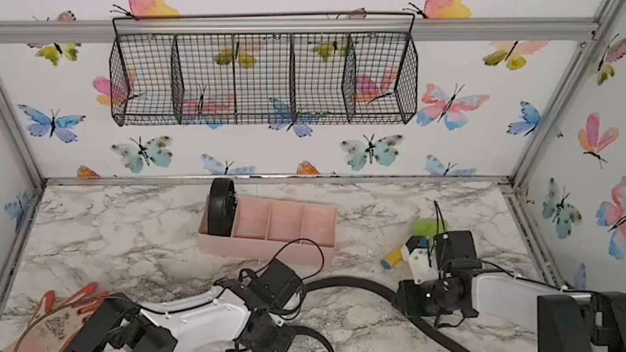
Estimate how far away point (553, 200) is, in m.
1.141
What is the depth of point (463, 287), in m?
0.749
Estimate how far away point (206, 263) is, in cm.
108.0
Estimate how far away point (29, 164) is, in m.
1.202
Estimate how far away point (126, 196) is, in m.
1.208
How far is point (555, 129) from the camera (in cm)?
111.9
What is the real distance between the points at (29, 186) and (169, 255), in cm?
42.4
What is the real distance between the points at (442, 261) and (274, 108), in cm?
51.0
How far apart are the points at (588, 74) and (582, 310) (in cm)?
67.4
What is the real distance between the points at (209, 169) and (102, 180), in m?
0.273
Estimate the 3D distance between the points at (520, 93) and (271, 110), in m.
0.531
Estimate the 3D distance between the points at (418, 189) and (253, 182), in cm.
40.1
